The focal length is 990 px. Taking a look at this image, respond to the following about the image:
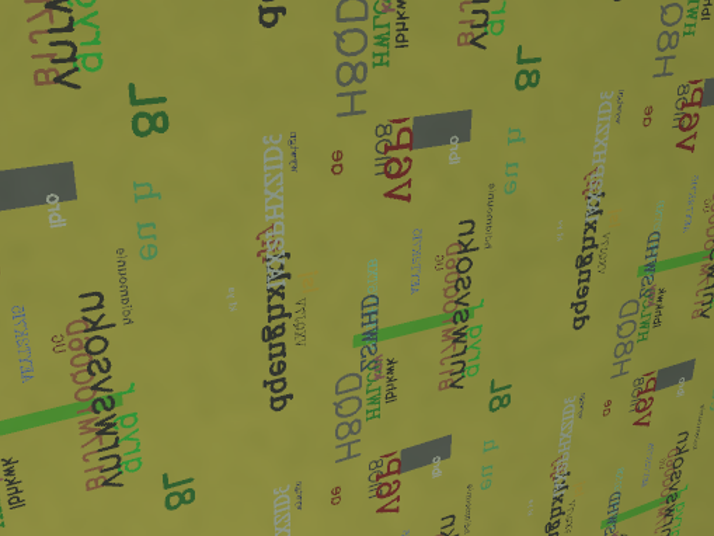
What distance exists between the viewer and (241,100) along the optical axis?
27.5 cm

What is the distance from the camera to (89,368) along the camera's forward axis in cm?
28.6

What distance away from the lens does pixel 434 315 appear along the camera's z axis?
13.30 inches

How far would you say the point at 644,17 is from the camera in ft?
1.083

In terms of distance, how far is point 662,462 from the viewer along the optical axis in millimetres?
433

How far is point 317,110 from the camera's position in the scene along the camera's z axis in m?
0.287

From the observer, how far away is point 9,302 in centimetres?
26.8

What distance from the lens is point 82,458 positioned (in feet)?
0.972

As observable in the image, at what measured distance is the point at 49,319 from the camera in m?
0.275
